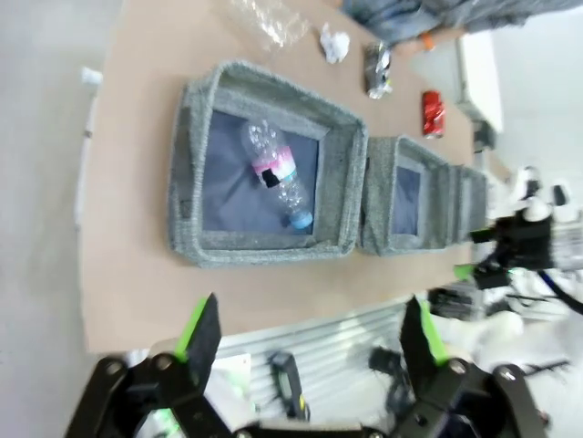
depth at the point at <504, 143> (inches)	127.1
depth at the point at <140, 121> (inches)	13.7
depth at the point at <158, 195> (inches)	14.6
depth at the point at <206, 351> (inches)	4.7
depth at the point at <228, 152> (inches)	16.8
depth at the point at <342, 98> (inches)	23.2
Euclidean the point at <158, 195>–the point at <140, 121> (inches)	3.6
